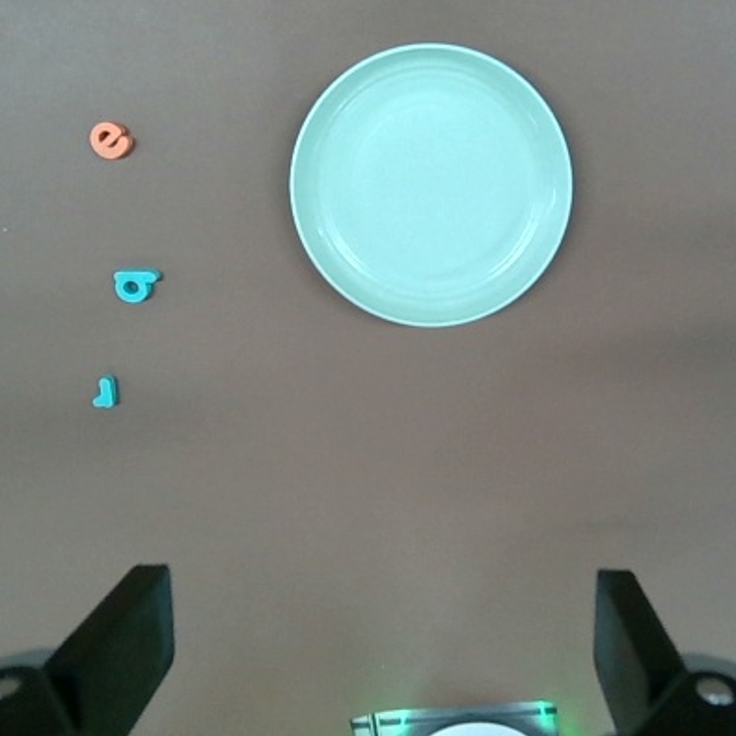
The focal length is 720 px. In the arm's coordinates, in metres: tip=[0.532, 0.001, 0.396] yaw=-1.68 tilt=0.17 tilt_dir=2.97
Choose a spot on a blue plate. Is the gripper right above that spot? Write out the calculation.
Blue plate: pixel (431, 163)
Going straight down, the gripper lands at: (423, 253)
Offset right in the image: about 0.007 m
Offset up in the image: about 0.067 m
Image right, in the arm's axes = (cos(yaw), sin(yaw)) = (cos(-1.68), sin(-1.68)) = (-0.109, -0.994)
Image up, in the arm's axes = (-sin(yaw), cos(yaw)) = (0.994, -0.109)
Move = offset right * image right + offset up * image up = 0.007 * (-0.109, -0.994) + 0.067 * (0.994, -0.109) = (0.066, -0.014) m
Goal = tip + move = (0.532, 0.001) + (0.066, -0.014) = (0.598, -0.013) m
Length of the move = sqrt(0.066^2 + (-0.014)^2) = 0.067 m
Lined up (within 0.02 m)? 0.067 >= 0.02, so no
